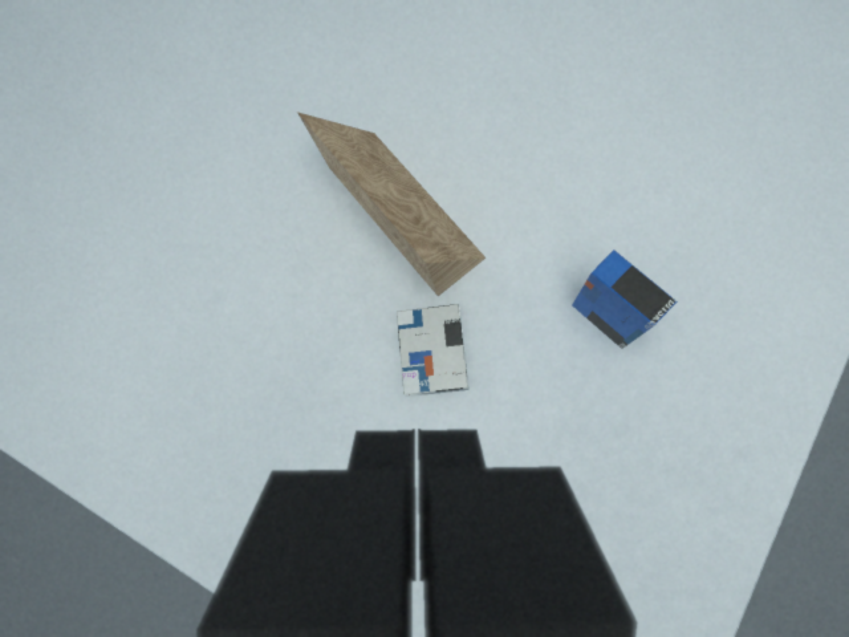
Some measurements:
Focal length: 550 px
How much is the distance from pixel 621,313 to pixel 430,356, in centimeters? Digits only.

14.6

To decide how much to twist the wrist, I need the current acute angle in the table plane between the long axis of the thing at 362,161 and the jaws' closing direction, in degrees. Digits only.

52

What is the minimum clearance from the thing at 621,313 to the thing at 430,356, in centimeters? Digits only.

9.0

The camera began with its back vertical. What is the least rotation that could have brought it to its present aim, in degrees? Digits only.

76

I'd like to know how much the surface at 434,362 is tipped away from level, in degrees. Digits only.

0

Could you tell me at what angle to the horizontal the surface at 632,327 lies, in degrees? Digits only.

90

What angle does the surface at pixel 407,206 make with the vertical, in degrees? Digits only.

31

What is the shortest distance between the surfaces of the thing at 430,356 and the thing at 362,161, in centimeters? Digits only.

1.2

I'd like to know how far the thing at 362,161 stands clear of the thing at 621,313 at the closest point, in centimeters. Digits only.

8.0

